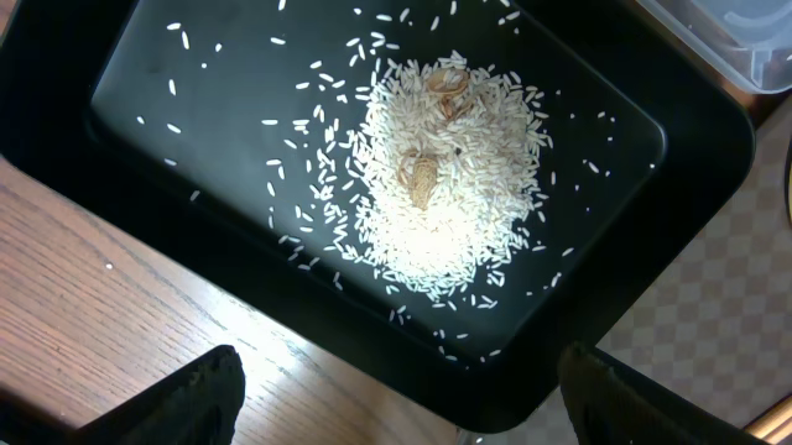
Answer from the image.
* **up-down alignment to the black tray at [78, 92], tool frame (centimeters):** 4.6 up
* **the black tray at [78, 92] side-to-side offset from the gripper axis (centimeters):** 14.7 to the left
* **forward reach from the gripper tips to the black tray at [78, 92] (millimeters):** 120
